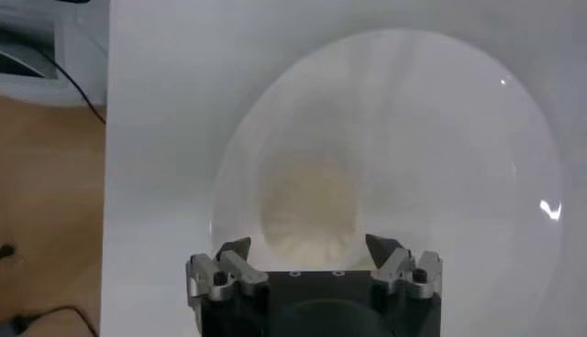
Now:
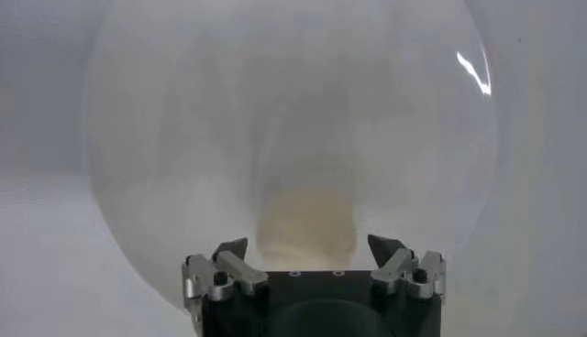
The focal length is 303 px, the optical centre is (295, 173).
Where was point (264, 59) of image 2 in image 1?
[360, 150]
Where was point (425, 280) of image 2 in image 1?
on the gripper
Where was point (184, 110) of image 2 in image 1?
[290, 192]
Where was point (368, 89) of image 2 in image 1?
[445, 178]
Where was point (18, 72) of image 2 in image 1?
[161, 155]
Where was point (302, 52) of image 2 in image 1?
[391, 145]
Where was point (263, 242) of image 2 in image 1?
hidden
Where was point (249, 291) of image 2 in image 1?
on the gripper
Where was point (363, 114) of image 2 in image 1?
[439, 200]
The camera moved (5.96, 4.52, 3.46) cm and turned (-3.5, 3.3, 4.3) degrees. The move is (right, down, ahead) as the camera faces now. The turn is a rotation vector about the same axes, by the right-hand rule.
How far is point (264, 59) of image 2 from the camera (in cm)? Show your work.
Same point in image 1: (360, 150)
Lens distortion: small
Without the rotation = (360, 150) rotated by (3.5, -3.3, -4.3) degrees = (340, 127)
Disparity in x = 340 - 264 = 76 px
Pixels from centre = 340 - 295 = 45 px
Depth = (focal length × move right - pixels from centre × move ahead) / disparity = (303 × 5.96 - 45 × 3.46) / 76 = (1805.88 - 155.7) / 76 = 1650.18 / 76 = 21.7 cm
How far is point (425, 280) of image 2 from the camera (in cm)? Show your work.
Same point in image 1: it moves with the camera, so can't triangulate
Depth ≈ 15.1 cm
